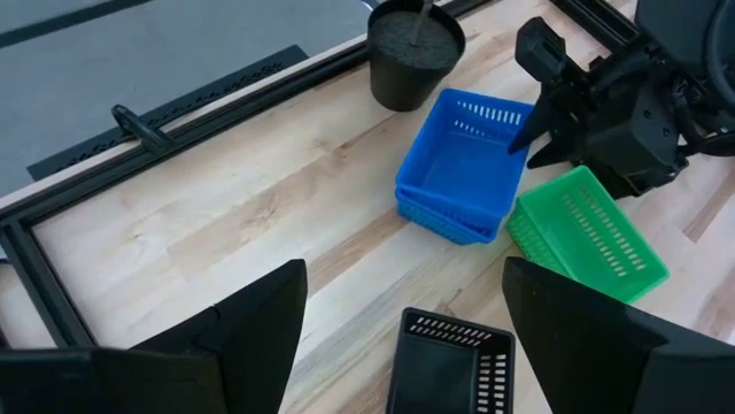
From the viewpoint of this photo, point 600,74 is 298 mm away.
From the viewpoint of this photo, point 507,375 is 339 mm away.
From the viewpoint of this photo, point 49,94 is 1370 mm away.
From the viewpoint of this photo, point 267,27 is 1692 mm away.
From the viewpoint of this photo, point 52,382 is 36 mm away.
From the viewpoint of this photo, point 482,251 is 443 mm away.
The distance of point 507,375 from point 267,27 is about 1782 mm.
